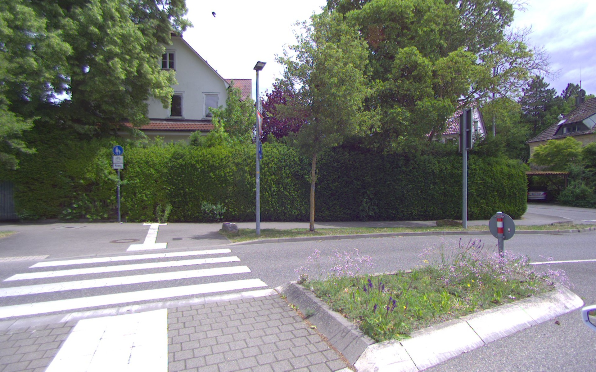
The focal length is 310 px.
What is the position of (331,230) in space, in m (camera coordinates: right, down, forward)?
(1.01, 1.30, 9.82)

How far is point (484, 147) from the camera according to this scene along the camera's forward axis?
55.8ft

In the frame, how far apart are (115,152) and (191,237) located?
22.4 feet

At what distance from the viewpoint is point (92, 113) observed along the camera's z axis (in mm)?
15109

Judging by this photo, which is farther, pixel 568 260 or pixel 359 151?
pixel 359 151

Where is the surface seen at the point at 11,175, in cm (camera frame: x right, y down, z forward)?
(-1155, -47, 1221)

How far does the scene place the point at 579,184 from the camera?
24.8 m

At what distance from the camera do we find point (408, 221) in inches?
548

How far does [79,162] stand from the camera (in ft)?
42.1

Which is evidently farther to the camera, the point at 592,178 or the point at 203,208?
the point at 592,178

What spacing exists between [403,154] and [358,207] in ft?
12.7

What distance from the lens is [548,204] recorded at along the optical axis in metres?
25.0

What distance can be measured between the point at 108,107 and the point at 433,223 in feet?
49.4

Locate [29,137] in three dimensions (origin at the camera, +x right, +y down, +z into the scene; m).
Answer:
(-10.90, -1.98, 12.30)

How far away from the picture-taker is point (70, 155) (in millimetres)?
12876

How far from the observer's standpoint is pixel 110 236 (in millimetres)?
9149

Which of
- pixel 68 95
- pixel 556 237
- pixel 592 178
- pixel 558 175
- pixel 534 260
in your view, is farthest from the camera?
pixel 558 175

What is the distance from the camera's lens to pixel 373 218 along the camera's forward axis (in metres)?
14.8

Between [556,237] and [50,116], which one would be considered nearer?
[556,237]

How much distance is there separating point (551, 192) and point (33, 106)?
4075 centimetres

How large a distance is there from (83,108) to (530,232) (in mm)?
21160

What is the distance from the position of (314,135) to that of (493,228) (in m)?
6.89

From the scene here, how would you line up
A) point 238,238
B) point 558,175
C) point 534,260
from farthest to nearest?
point 558,175, point 238,238, point 534,260
